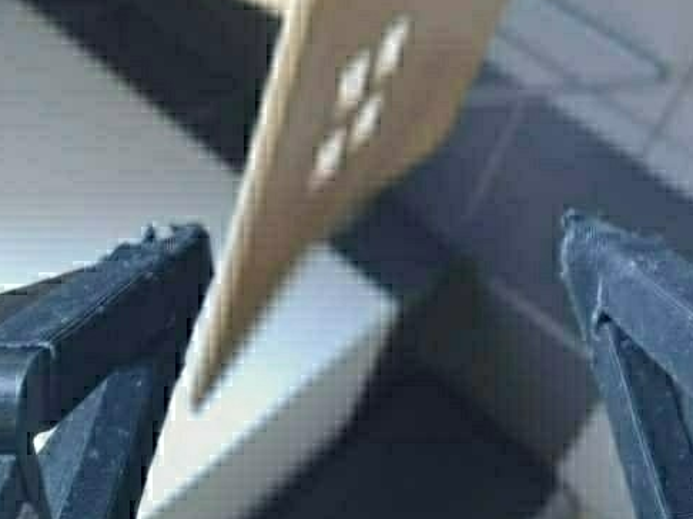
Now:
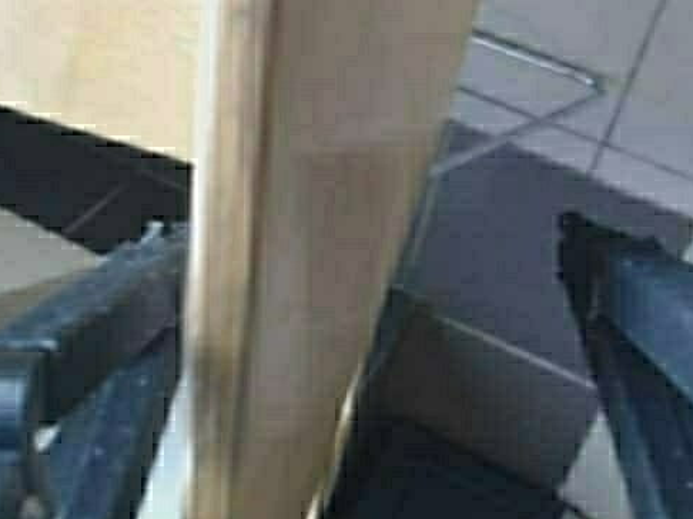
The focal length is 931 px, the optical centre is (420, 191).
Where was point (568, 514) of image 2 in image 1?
[561, 492]
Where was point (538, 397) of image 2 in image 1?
[551, 366]
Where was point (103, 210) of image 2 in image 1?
[214, 117]
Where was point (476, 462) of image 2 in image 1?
[483, 422]
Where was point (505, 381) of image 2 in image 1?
[525, 345]
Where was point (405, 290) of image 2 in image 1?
[455, 241]
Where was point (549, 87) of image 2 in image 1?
[618, 75]
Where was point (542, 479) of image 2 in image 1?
[542, 454]
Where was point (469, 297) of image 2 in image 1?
[510, 258]
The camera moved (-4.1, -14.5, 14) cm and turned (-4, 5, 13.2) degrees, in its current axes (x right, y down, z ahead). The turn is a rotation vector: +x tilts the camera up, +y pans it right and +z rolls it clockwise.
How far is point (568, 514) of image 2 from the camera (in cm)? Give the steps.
Same point in image 1: (561, 492)
Lens distortion: small
Without the rotation = (561, 492) rotated by (4, -5, -13.2) degrees = (533, 390)
Disparity in y = 390 - 514 = -124 px
Pixels from centre = 390 - 191 = 199 px
Depth = (focal length * move down - pixels from centre * move ahead) / disparity = (931 * (-14.5) - 199 * 14) / (-124) = (-13499.5 - 2786) / (-124) = -16285.5 / (-124) = 131.3 cm
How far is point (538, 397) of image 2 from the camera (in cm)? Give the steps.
Same point in image 1: (551, 366)
Lens distortion: small
Without the rotation = (551, 366) rotated by (4, -5, -13.2) degrees = (497, 274)
Disparity in y = 274 - 397 = -123 px
Pixels from centre = 274 - 191 = 83 px
Depth = (focal length * move down - pixels from centre * move ahead) / disparity = (931 * (-14.5) - 83 * 14) / (-123) = (-13499.5 - 1162) / (-123) = -14661.5 / (-123) = 119.2 cm
